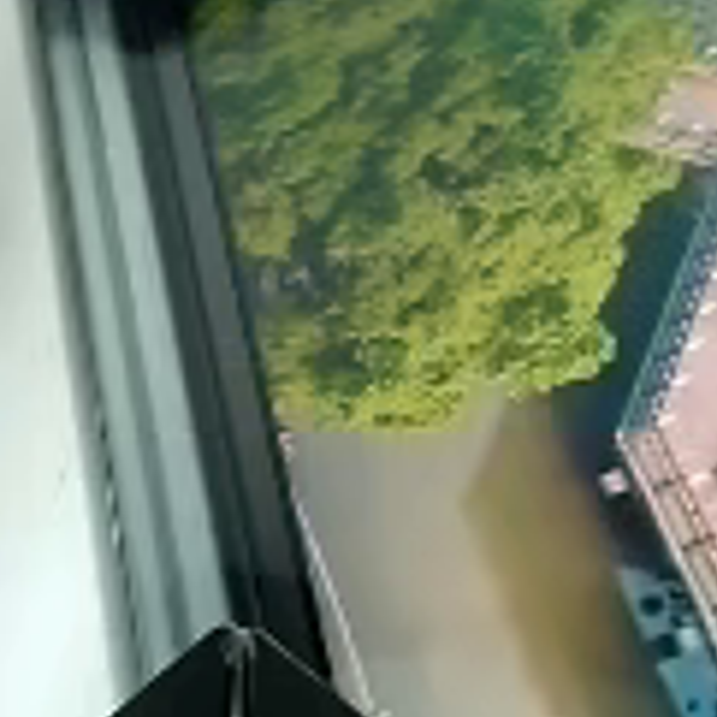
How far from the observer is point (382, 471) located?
17.61 inches

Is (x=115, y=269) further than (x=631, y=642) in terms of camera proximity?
Yes

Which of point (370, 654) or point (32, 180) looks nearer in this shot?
point (370, 654)

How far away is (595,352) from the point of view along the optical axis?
43.2 cm

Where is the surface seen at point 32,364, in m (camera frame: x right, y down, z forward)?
(-0.131, 0.002, 0.541)

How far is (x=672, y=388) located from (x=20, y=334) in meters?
0.268

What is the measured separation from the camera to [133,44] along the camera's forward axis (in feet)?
1.985

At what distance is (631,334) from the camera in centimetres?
42.9

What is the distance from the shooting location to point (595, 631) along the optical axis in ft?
1.279

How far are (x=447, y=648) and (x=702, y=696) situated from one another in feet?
0.249

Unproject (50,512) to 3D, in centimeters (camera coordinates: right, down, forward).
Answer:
(-11.6, 5.8, 50.3)

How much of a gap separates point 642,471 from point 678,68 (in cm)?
14.2

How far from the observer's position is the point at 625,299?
43.5 cm

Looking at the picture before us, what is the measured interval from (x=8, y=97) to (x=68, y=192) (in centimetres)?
7.1

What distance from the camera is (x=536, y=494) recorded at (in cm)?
41.8

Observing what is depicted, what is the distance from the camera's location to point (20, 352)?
54.6 centimetres

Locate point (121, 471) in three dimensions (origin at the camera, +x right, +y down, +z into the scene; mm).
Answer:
(-88, 42, 500)

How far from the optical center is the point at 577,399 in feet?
1.400

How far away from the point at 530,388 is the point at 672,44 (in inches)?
5.00

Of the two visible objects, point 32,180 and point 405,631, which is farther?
point 32,180

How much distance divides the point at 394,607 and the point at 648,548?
0.080 metres
